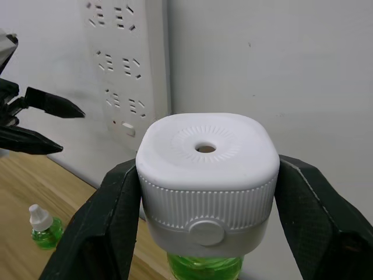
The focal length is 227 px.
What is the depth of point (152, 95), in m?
0.21
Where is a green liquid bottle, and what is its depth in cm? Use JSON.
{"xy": [204, 266], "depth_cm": 9.5}
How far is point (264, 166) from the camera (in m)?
0.08
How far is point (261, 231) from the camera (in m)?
0.09
